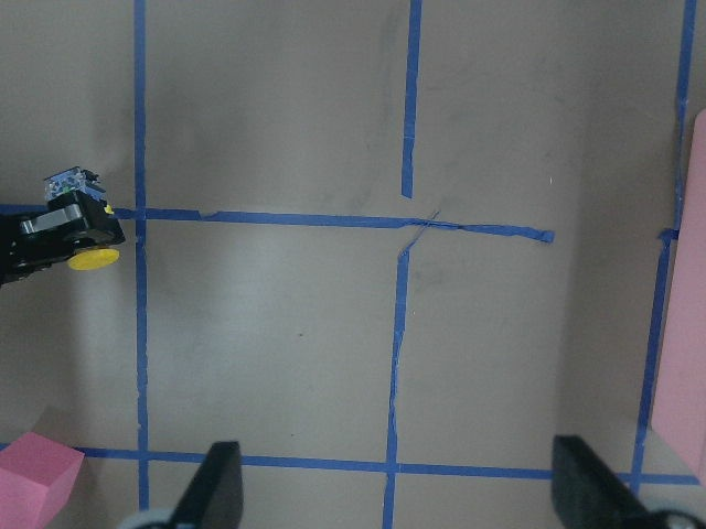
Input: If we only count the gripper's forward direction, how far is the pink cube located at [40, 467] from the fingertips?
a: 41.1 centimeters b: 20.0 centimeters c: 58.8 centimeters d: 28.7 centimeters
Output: d
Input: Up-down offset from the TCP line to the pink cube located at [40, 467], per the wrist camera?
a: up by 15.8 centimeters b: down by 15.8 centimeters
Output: b
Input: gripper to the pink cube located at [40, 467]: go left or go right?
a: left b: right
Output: a
